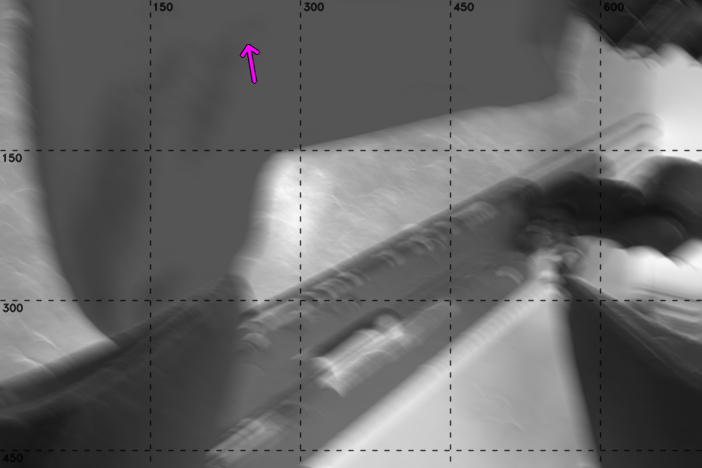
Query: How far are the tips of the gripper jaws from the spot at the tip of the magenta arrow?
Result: 16.1 centimeters, roughly.
